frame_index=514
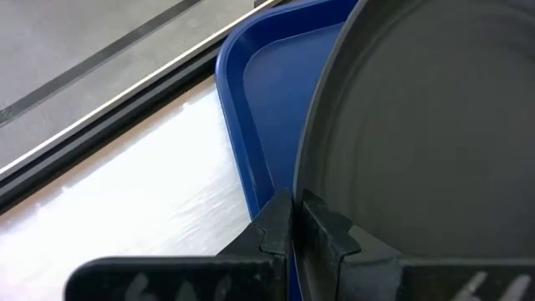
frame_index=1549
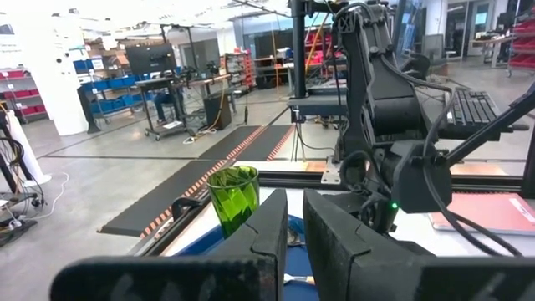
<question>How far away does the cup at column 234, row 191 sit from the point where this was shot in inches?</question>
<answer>18.4 inches</answer>
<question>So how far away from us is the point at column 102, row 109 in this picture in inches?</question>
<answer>206.6 inches</answer>
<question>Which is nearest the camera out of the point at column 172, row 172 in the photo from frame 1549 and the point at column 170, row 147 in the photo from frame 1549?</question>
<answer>The point at column 172, row 172 in the photo from frame 1549</answer>
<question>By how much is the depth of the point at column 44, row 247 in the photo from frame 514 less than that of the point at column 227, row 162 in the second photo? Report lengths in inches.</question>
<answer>119.9 inches</answer>
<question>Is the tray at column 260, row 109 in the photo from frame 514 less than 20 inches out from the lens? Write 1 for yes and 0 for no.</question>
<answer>1</answer>
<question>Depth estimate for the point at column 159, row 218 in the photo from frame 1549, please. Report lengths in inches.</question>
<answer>90.4 inches</answer>
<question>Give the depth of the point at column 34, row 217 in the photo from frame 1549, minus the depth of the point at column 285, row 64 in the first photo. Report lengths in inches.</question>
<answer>91.4 inches</answer>
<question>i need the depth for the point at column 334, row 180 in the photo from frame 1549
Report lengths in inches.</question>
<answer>29.6 inches</answer>
